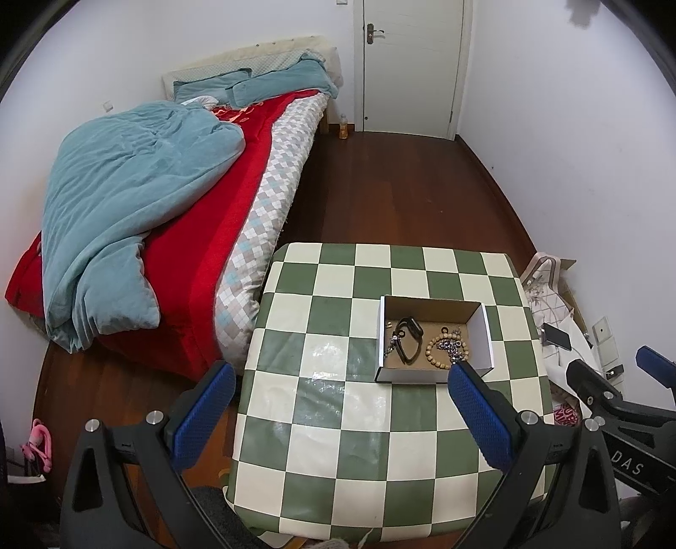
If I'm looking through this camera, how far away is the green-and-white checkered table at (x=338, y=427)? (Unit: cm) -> About 35.5 cm from the camera.
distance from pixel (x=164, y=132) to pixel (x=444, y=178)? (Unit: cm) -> Looks like 164.1 cm.
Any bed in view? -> Yes
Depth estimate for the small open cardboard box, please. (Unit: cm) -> Depth: 38.6 cm.
